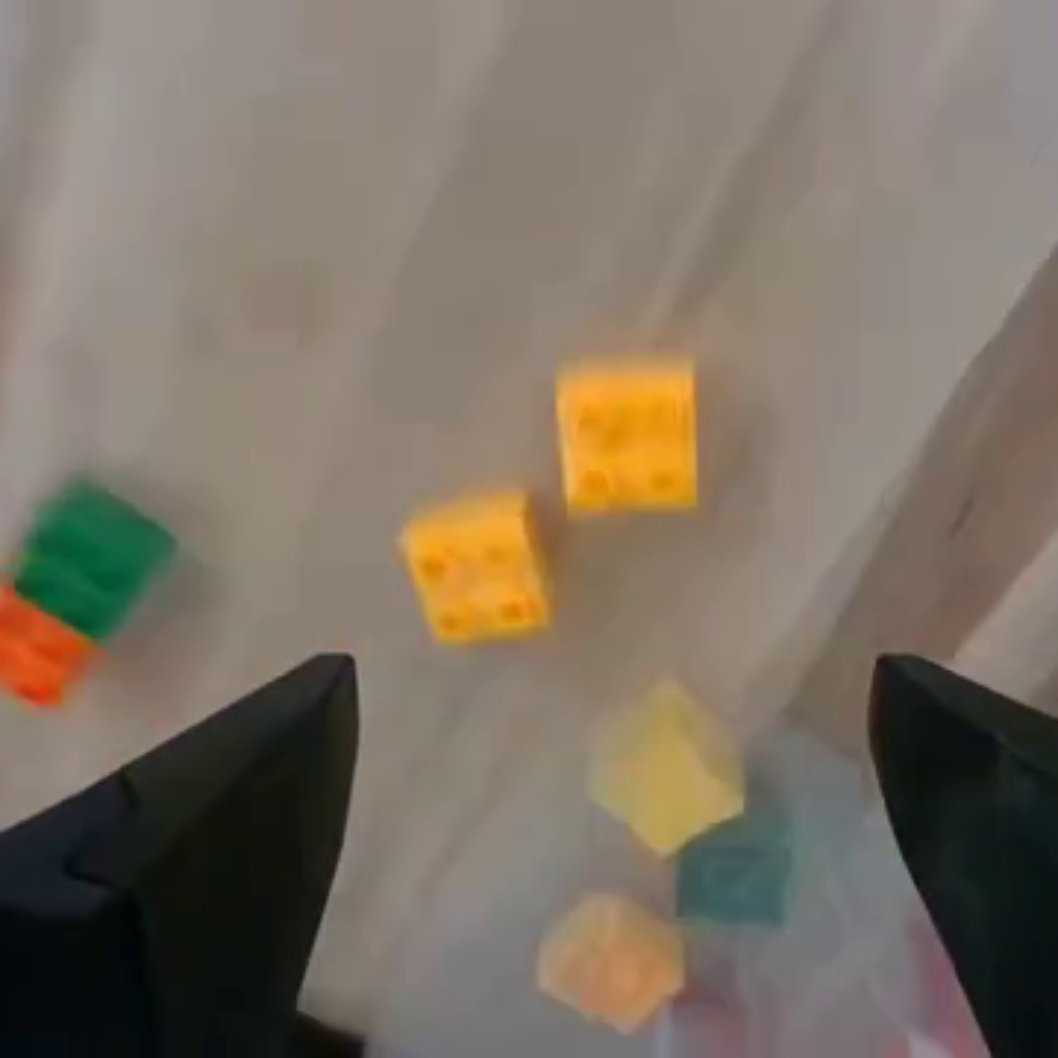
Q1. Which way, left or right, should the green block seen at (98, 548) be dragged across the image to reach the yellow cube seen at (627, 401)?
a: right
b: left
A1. a

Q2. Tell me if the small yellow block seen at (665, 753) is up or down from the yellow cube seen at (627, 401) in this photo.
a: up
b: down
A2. b

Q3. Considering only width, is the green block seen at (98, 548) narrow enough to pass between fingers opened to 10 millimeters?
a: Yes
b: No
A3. b

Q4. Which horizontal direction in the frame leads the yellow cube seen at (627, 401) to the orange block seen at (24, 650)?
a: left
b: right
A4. a

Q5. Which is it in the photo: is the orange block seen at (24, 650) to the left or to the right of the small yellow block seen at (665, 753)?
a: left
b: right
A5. a

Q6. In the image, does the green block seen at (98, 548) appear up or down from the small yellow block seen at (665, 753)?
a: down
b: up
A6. b

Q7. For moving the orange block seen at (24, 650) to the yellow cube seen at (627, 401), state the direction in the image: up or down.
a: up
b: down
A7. a

